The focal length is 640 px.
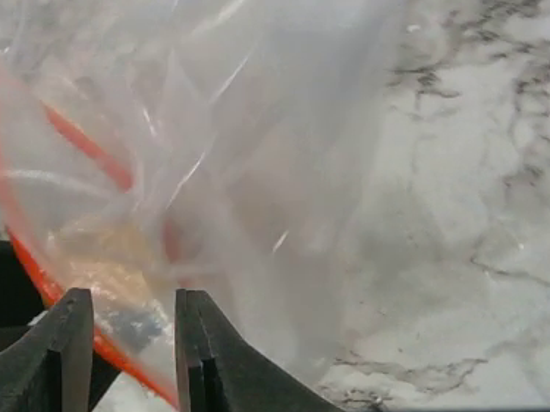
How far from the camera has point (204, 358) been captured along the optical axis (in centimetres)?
9.8

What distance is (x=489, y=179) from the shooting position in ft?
0.753

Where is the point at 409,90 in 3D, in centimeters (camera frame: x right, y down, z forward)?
(4.6, -4.0, 23.5)

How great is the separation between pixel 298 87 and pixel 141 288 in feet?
0.367

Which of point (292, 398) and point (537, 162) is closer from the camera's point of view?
point (292, 398)

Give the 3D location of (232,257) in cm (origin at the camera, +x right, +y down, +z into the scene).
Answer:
(-2.1, 2.4, 29.9)

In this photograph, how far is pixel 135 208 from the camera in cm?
29.9

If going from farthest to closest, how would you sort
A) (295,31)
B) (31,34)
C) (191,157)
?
1. (31,34)
2. (191,157)
3. (295,31)

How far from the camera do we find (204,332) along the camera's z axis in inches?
4.36

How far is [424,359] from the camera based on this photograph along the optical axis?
266 millimetres

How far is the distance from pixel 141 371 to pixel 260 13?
15.9 cm

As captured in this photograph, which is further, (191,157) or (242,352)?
(191,157)

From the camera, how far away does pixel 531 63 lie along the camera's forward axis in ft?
0.692

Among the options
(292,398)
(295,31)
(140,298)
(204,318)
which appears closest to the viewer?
(292,398)

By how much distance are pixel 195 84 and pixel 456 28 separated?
0.117 m

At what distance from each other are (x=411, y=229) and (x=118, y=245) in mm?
131

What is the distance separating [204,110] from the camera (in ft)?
0.956

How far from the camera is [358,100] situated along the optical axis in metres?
0.247

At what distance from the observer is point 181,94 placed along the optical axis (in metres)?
0.296

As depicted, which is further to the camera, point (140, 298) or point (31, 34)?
point (31, 34)

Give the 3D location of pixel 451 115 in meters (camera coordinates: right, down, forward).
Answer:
(0.058, -0.031, 0.229)

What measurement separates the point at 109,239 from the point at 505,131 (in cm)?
17.2

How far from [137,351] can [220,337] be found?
175mm
